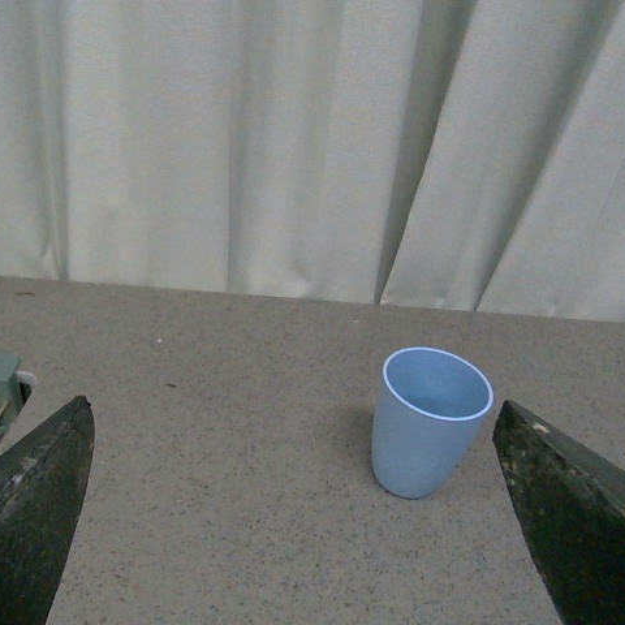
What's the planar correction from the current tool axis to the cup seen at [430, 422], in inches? right 4.7 in / down 6.6 in
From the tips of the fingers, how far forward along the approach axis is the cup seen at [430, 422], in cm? about 19.2 cm
